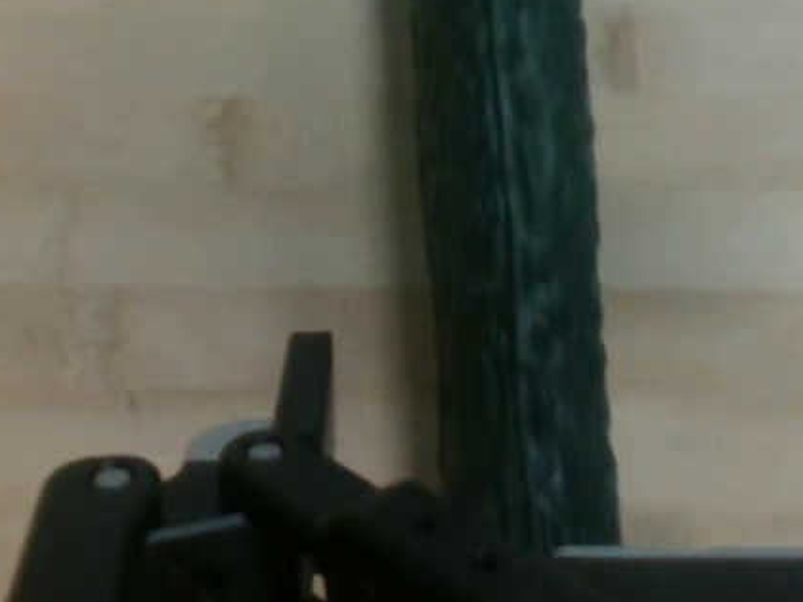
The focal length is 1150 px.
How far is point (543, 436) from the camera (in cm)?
21.7
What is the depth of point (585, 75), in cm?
24.2
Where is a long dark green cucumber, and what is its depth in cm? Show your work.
Pixel: (498, 31)
Edges: (419, 131), (589, 118)
Size in the image = √((589 - 419)² + (131 - 118)²) = 170 px
Actual size ≈ 3.6 cm
Distance from the camera = focal length · actual size / size in the image = 1150 · 3.6 / 170 = 24.4 cm
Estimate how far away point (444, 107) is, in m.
0.238
